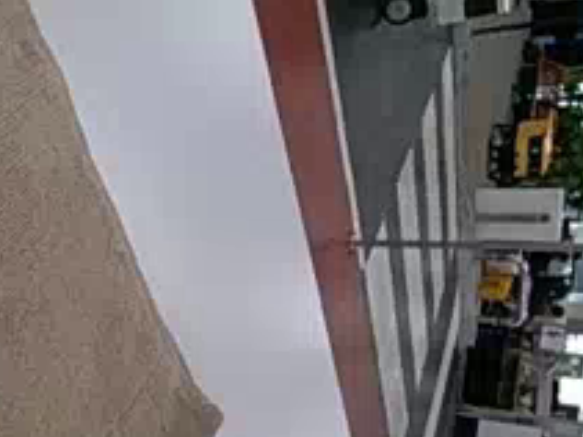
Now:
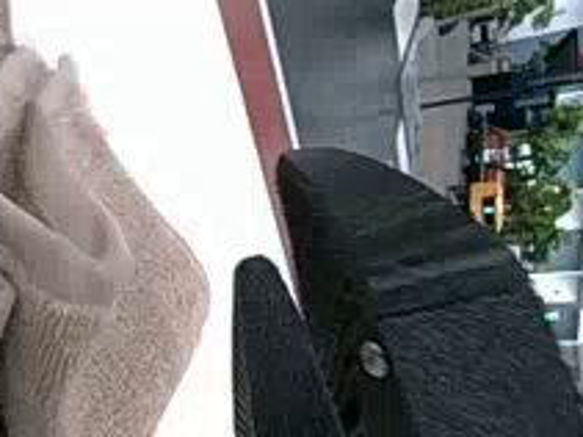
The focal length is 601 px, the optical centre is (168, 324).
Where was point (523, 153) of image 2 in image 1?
[580, 91]
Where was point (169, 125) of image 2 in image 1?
out of view
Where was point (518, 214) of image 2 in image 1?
[568, 157]
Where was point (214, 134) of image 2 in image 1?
out of view
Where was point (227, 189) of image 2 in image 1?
[208, 21]
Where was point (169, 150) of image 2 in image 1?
out of view
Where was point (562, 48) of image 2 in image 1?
out of view
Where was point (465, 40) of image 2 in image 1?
out of view
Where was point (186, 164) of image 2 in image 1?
out of view
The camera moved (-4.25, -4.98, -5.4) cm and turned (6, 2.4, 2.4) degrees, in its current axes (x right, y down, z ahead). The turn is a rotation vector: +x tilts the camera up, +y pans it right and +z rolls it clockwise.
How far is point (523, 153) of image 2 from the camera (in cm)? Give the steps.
Same point in image 1: (580, 91)
Lens distortion: small
Without the rotation = (580, 91) rotated by (-6, -2.4, -2.4) degrees = (523, 151)
Parallax in y = 151 − 153 = -2 px, too small to triangulate
Depth by eye ≈ 1051.1 cm
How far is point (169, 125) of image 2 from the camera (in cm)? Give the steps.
Same point in image 1: out of view, so can't triangulate
Depth by eye ≈ 37.8 cm
